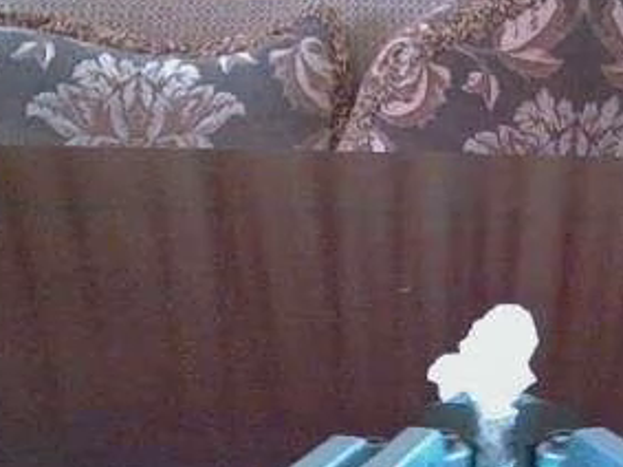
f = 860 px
Query: What distance separates the surface at x=403, y=188 from the camera?
Result: About 15.1 inches
Query: Estimate the camera's range to the surface at x=353, y=309.
Result: About 11.4 inches
Query: Is the surface at x=69, y=73 more remote from the camera than the surface at x=168, y=377?
Result: Yes
Query: Between the surface at x=69, y=73 and the surface at x=60, y=53, how far is it?
Result: About 1.5 inches
Query: quick q: the surface at x=97, y=278 farther from cam than the surface at x=60, y=53?
Result: No
